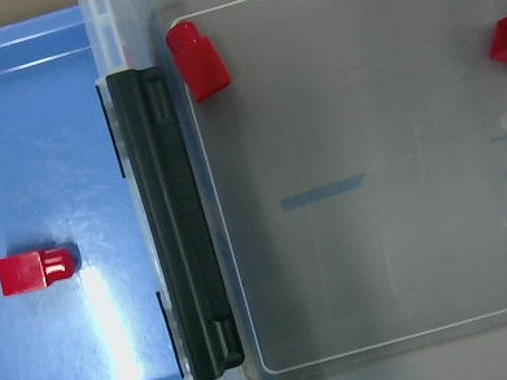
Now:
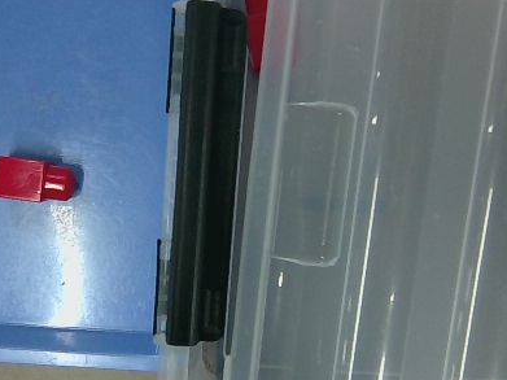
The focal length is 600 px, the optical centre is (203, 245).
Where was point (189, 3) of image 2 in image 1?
[107, 78]
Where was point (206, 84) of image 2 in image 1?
[148, 143]
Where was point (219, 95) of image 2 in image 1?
[163, 147]
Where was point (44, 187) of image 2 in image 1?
[47, 272]
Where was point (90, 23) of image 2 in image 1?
[37, 112]
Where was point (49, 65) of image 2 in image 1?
[14, 162]
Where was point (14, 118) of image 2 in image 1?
[0, 220]
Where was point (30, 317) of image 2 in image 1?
out of view
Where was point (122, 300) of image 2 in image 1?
[152, 348]
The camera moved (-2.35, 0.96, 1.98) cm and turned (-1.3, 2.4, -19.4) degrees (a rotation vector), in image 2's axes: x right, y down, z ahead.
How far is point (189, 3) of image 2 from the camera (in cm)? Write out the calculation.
Same point in image 1: (107, 78)
Lens distortion: small
Without the rotation = (107, 78) rotated by (1.3, -2.4, 19.4) degrees = (145, 36)
Disparity in x = 145 - 189 = -44 px
Pixels from centre = 145 - 203 = -58 px
Depth = (focal length * move right - pixels from centre * move ahead) / disparity = (600 * (-2.35) - (-58) * 1.98) / (-44) = (-1410 - (-114.84)) / (-44) = -1295.16 / (-44) = 29.4 cm
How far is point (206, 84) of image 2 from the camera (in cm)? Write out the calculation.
Same point in image 1: (148, 143)
Lens distortion: small
Without the rotation = (148, 143) rotated by (1.3, -2.4, 19.4) degrees = (162, 112)
Disparity in x = 162 - 206 = -44 px
Pixels from centre = 162 - 203 = -41 px
Depth = (focal length * move right - pixels from centre * move ahead) / disparity = (600 * (-2.35) - (-41) * 1.98) / (-44) = (-1410 - (-81.18)) / (-44) = -1328.82 / (-44) = 30.2 cm
